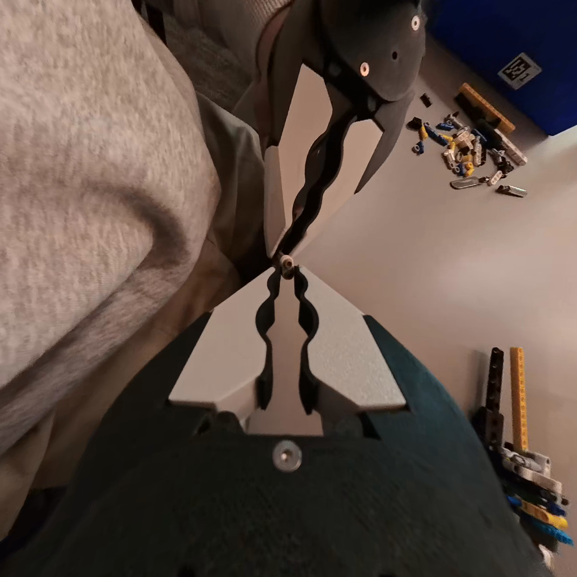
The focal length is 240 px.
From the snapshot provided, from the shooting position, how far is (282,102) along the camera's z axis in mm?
123

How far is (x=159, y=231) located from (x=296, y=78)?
4.10 inches

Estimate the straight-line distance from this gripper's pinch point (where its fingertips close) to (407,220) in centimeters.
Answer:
18.3

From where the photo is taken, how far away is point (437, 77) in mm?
324

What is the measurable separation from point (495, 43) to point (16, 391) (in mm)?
580

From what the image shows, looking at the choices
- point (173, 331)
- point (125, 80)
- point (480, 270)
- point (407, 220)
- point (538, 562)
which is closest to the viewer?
point (538, 562)

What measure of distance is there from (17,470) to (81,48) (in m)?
0.22

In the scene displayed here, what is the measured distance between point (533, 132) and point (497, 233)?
0.22m

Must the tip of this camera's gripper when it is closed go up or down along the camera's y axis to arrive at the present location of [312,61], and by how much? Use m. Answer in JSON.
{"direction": "up", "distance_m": 0.101}

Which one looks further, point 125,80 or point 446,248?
point 446,248

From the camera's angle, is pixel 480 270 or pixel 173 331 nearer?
pixel 173 331

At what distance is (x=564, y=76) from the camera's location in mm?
322

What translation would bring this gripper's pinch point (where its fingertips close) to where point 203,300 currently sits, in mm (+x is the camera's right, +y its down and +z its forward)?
(-75, 25, 59)

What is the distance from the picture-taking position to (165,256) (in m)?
0.14

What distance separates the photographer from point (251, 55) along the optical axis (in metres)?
0.17

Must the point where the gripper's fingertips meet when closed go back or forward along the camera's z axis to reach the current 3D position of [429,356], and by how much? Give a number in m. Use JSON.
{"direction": "forward", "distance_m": 0.093}

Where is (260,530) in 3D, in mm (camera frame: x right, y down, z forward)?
(-5, 41, 41)

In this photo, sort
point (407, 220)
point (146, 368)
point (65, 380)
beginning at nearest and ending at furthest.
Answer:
point (146, 368) < point (65, 380) < point (407, 220)

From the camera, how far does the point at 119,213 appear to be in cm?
10.2

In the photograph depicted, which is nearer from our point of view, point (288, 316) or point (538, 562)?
point (538, 562)

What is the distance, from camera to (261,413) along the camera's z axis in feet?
0.61

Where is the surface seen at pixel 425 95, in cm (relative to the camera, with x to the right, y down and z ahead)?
(17.1, -24.1, 30.1)

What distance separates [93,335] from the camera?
5.04 inches

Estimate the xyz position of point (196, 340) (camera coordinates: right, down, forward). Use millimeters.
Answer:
(-31, 18, 82)

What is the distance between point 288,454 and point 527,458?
0.29 m

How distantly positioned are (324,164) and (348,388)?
0.468 feet

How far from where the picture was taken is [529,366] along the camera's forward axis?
0.29 meters
